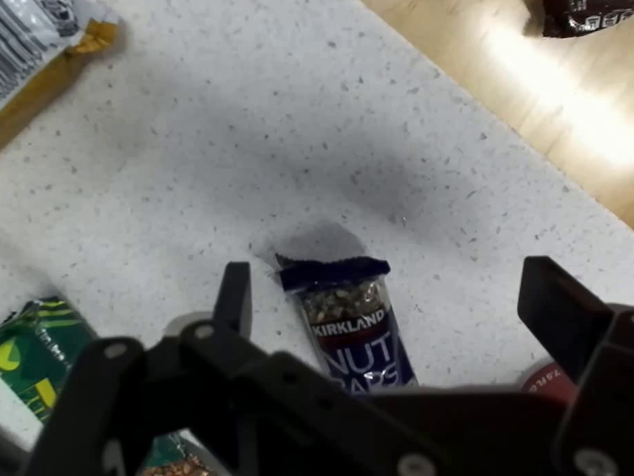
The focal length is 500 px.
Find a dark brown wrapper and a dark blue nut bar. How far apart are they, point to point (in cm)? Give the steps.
Dark brown wrapper: pixel (610, 5), depth ≈ 27.9 cm
Dark blue nut bar: pixel (358, 338), depth ≈ 19.9 cm
Offset across the image ≈ 22.4 cm
Depth offset = 27.9 − 19.9 = 8.0 cm
Straight-line distance = √(offset across the image² + depth offset²) = √(22.4² + 8.0²) = 23.8 cm
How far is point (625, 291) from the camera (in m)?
0.203
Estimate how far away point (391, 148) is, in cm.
19.2
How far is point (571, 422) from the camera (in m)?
0.076
